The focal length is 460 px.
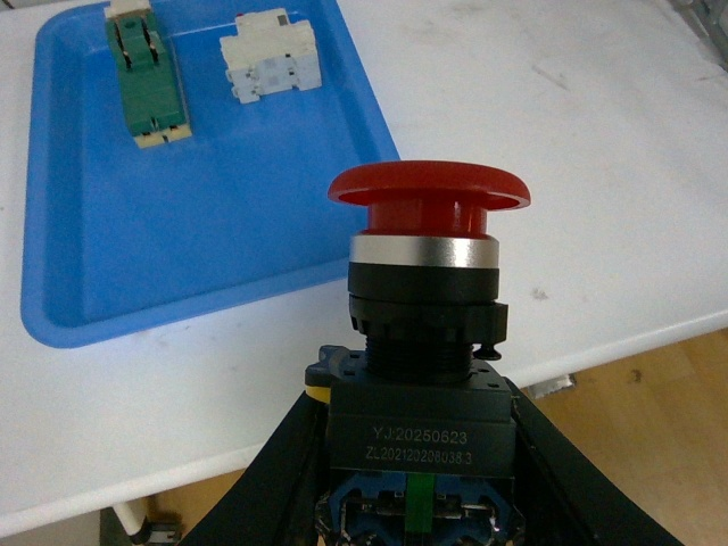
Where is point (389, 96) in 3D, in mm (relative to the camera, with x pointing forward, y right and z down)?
(403, 23, -163)

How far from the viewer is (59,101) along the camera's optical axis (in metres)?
0.365

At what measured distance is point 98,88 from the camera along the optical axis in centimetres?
40.3

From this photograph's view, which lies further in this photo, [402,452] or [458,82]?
[458,82]

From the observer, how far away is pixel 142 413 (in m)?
0.285

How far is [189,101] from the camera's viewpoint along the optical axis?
0.394 m

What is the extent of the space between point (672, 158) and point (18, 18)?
620 mm

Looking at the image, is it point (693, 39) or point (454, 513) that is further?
point (693, 39)

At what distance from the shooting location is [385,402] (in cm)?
7.4

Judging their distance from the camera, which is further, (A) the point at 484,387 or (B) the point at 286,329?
(B) the point at 286,329

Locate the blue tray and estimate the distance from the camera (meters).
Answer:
[172, 250], 0.332 meters

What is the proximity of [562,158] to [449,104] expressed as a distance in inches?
4.22

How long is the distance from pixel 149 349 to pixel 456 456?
28.0 centimetres

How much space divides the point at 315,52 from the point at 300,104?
0.140 ft

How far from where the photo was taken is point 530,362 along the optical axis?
0.297 metres

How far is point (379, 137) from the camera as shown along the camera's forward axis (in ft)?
1.106

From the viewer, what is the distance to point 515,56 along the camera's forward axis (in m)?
0.427

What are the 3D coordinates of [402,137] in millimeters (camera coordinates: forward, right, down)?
(381, 32, -120)

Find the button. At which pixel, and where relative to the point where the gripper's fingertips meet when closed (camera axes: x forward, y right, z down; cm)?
(425, 284), offset (-2.6, 0.2, -2.0)
